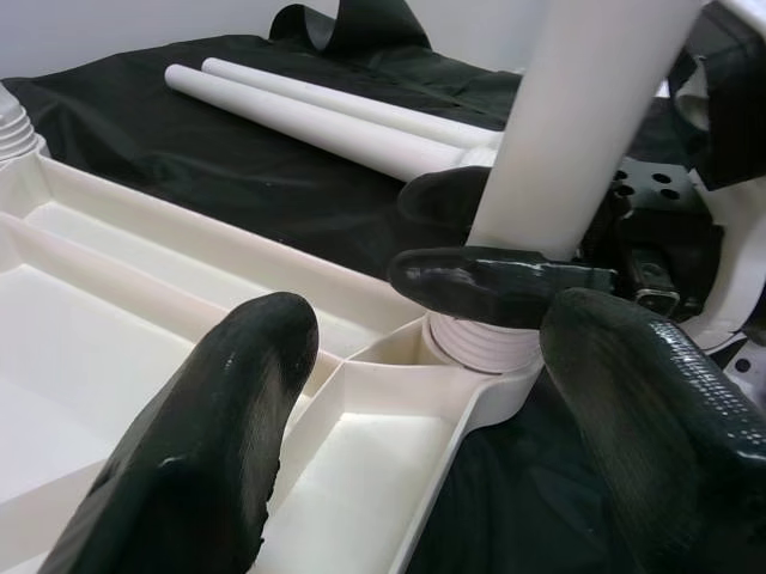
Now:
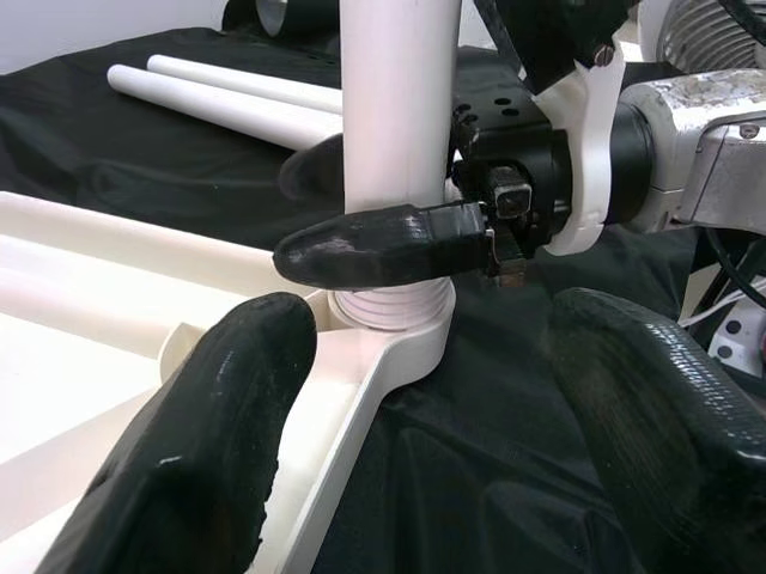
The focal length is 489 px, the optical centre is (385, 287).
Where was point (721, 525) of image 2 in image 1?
on the gripper
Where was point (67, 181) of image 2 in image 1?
[126, 170]
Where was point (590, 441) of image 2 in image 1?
on the gripper
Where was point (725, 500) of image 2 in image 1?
on the gripper
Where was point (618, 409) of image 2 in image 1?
on the gripper
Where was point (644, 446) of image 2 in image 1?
on the gripper
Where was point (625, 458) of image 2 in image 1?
on the gripper
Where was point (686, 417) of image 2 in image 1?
on the gripper
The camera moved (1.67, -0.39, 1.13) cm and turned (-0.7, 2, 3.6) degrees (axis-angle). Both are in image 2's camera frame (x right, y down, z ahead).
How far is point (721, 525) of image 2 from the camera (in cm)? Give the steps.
Same point in image 1: it moves with the camera, so can't triangulate
Depth ≈ 5.7 cm
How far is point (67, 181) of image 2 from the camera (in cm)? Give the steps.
Same point in image 1: (126, 170)
Lens distortion: small
With the camera's turn undone = (126, 170) rotated by (0.7, -2, -3.6) degrees = (96, 179)
Shift in x = 96 - 67 = 29 px
Pixels from centre = 96 - 385 = -289 px
Depth = (focal length * move right - pixels from centre * move ahead) / shift = (489 * 1.67 - (-289) * 1.13) / 29 = (816.63 - (-326.57)) / 29 = 1143.2 / 29 = 39.4 cm
